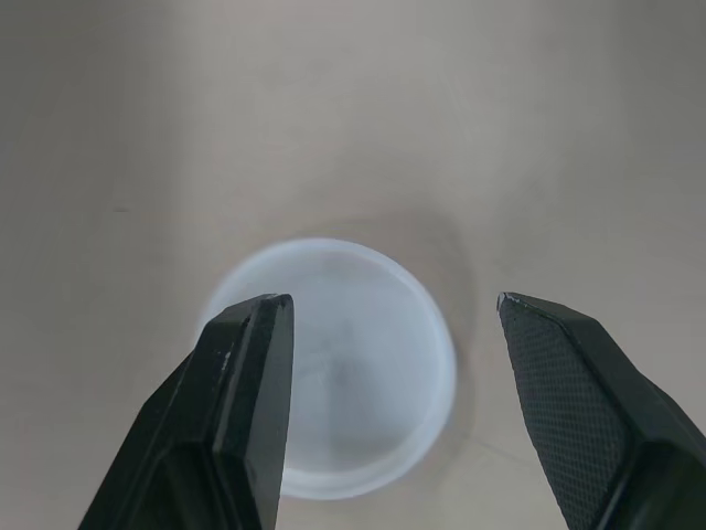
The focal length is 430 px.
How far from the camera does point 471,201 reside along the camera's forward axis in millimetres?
115

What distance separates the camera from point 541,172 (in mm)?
116

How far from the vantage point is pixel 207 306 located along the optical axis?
0.112m

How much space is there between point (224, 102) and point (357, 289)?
0.062 metres

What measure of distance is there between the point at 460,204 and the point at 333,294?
1.62 inches

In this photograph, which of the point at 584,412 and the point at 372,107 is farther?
the point at 372,107

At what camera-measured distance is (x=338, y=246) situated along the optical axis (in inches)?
4.36

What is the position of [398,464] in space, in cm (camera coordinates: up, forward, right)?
(-4.9, 10.6, 1.1)

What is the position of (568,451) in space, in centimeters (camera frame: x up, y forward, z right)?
(-3.1, 7.1, 3.6)

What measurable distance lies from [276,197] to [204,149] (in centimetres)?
2.3

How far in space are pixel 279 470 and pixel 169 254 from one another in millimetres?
65

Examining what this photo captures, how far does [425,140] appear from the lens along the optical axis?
0.380 feet

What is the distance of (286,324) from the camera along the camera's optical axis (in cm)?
10.2

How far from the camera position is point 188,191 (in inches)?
4.51

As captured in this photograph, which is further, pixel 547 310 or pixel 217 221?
pixel 217 221

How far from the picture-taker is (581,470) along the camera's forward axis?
0.220ft

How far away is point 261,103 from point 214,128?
0.014m

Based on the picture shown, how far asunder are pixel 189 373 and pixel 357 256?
0.182ft

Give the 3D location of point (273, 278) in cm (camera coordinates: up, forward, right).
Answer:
(-0.3, 11.1, -2.1)

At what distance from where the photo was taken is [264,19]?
0.116 m

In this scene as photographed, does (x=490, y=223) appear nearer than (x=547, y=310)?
No
